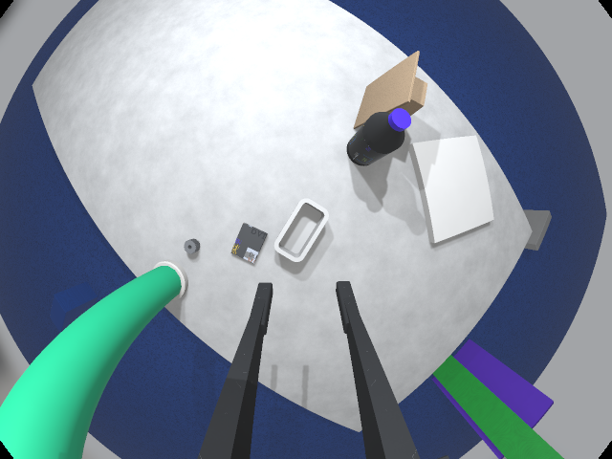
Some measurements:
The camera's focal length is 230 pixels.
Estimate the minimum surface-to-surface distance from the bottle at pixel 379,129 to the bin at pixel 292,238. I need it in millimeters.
116
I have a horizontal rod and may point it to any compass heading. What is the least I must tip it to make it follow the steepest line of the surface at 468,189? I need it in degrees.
0
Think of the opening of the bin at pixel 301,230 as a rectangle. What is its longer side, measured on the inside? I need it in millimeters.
94
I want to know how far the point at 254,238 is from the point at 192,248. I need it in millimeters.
128
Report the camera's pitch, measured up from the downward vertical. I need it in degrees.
6
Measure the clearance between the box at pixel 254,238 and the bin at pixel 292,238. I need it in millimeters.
20
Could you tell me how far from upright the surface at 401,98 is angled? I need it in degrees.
13
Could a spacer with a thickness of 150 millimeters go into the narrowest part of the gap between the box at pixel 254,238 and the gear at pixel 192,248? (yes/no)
No
